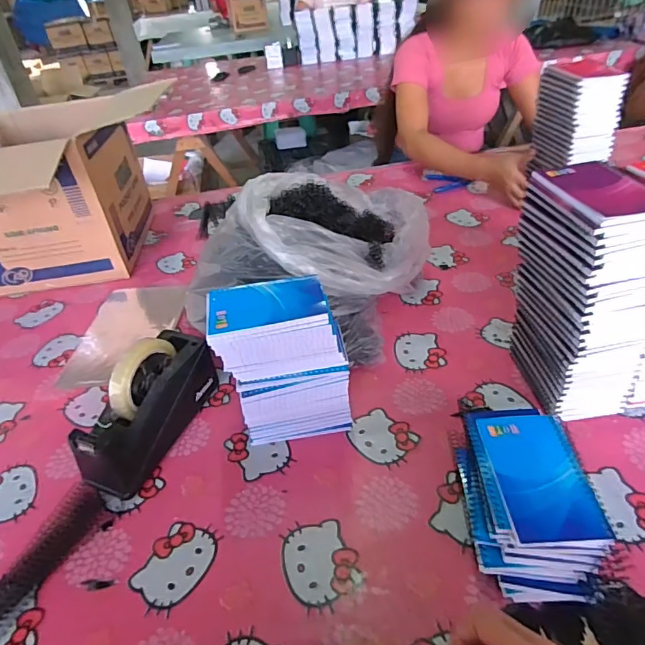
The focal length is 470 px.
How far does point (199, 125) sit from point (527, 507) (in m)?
2.151

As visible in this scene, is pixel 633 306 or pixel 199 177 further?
pixel 199 177

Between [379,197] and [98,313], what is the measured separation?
1.921ft

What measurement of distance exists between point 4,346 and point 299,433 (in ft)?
1.999

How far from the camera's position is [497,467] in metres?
0.486

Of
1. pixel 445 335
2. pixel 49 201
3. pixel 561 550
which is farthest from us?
pixel 49 201

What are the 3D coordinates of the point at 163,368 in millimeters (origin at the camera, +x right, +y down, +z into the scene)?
(-213, 60, 638)

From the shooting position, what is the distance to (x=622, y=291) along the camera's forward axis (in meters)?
0.501

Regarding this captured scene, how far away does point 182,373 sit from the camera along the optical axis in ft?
2.123

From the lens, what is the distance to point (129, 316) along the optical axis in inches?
37.67

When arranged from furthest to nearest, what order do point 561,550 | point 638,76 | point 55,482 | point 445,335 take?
1. point 638,76
2. point 445,335
3. point 55,482
4. point 561,550

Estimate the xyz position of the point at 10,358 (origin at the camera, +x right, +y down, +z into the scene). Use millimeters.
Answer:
(-556, 62, 839)

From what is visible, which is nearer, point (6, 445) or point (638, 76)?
point (6, 445)

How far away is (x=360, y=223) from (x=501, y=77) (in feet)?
2.598

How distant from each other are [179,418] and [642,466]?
22.54 inches

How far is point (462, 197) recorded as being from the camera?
3.783 ft

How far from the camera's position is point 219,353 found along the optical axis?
0.535m

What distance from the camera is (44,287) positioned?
3.261ft

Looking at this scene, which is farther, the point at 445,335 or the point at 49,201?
the point at 49,201

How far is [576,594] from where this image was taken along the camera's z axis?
45.7cm

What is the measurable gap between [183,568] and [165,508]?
78mm

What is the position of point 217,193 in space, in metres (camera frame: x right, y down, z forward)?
(-0.289, -0.356, 1.275)

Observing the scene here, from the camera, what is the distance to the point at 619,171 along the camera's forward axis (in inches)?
20.52
